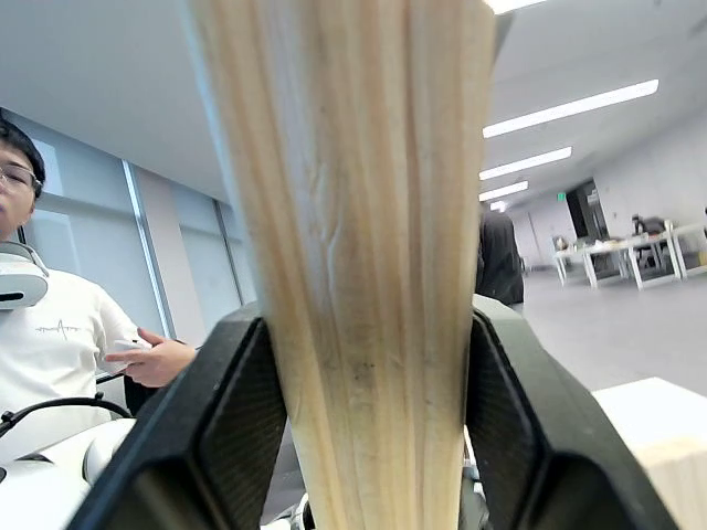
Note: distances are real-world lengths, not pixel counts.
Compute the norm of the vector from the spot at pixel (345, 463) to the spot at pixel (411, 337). 41 mm.
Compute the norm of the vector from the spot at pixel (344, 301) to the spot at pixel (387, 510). 68 mm.
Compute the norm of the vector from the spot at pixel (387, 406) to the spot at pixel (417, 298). 28 mm.
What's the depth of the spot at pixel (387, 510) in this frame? 96 mm.
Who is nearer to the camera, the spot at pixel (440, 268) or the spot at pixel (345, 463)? The spot at pixel (440, 268).
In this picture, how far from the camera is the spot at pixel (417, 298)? 67 mm.
